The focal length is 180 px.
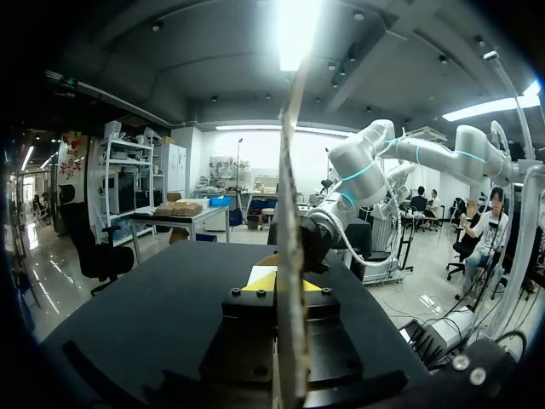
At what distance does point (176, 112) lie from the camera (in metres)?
3.371

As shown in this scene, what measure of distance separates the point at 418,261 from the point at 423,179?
364.9 centimetres

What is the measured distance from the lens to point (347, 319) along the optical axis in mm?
306

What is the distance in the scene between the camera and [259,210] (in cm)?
412.3

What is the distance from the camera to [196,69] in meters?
2.456

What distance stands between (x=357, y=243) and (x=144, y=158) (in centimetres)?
367.5

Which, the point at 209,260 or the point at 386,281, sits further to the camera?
the point at 386,281

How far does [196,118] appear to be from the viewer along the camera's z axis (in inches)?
158.14

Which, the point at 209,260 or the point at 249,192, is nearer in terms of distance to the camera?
the point at 209,260

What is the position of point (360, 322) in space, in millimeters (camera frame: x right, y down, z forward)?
(165, 229, 289)

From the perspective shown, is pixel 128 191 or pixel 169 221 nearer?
pixel 169 221

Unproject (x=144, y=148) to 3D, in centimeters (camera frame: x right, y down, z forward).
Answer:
(-251.6, -114.7, 246.3)

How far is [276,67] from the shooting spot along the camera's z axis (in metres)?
2.691

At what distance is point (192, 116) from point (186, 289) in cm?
499.8

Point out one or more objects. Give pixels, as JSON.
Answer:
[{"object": "sheet", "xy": [289, 213]}]

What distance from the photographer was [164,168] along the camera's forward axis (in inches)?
125.07

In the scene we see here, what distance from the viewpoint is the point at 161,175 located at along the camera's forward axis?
3027 millimetres

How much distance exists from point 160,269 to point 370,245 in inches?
51.55
